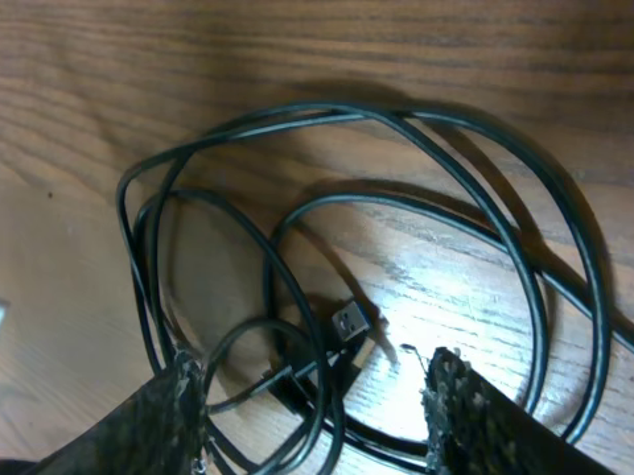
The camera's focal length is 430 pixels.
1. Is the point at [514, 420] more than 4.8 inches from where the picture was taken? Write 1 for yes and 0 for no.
0
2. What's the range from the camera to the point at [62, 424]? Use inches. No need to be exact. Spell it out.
Thirteen inches
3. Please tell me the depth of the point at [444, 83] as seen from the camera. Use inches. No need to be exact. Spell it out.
Six inches
